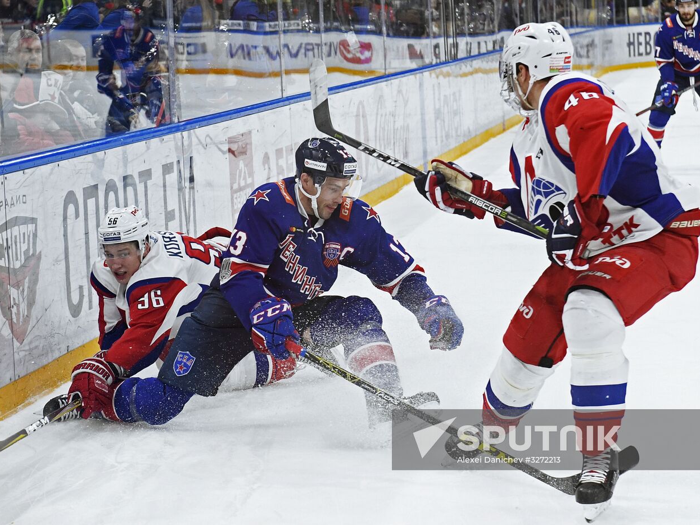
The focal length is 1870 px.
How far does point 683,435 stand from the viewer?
523 cm

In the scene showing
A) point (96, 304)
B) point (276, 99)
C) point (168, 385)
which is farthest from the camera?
point (276, 99)

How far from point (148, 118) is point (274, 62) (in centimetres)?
294

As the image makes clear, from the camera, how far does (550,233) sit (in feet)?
13.8

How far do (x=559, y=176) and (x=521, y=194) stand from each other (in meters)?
0.55

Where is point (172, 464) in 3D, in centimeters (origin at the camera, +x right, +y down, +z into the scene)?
(-49, 56, 514)

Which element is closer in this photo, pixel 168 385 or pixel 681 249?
pixel 681 249

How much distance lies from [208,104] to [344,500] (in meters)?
4.64

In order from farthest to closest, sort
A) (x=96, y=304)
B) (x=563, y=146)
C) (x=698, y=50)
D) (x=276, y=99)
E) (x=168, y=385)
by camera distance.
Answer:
(x=698, y=50) > (x=276, y=99) > (x=96, y=304) > (x=168, y=385) > (x=563, y=146)

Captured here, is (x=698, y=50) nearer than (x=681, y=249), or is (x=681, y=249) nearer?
(x=681, y=249)

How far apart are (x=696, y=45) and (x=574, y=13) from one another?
1533 centimetres

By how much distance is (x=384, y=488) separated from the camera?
187 inches

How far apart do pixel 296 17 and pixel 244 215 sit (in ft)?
19.5

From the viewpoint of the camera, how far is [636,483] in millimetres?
4721

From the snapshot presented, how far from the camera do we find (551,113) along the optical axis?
4.22m

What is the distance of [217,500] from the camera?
15.3ft

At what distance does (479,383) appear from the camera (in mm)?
6317

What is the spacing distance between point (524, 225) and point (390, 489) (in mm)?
975

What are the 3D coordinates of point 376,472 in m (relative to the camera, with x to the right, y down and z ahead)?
(0.07, 0.55, 4.93)

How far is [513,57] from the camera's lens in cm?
459

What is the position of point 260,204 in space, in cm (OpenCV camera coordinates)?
(-27, -17, 553)

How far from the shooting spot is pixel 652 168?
14.0ft
